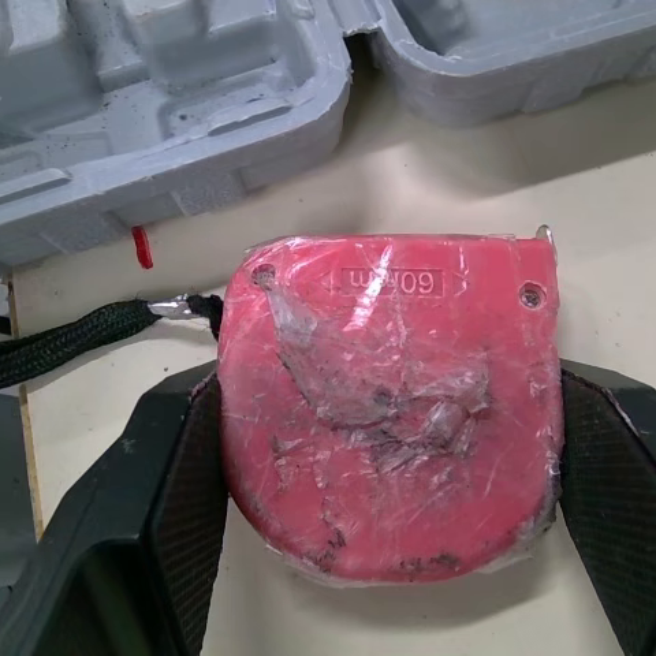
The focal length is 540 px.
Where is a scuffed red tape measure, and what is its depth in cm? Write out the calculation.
Pixel: (388, 369)
Edges: (386, 237), (394, 581)
Size in pixels = sqrt((394 - 386)^2 + (581 - 237)^2) = 344 px
Actual size ≈ 5.4 cm
Distance = focal length * actual size / size in pixels = 540 * 5.4 / 344 = 8.5 cm
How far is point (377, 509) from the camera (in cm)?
8.1
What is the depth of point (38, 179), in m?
0.091
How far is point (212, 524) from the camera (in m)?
0.082
